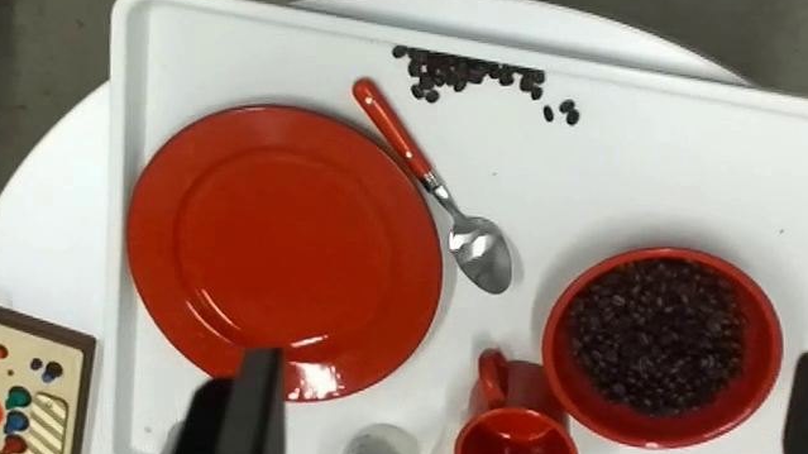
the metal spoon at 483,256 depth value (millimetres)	706
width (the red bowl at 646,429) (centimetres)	16.5
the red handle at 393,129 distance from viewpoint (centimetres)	67.9
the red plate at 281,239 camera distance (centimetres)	73.3
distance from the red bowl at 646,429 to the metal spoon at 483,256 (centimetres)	17.9
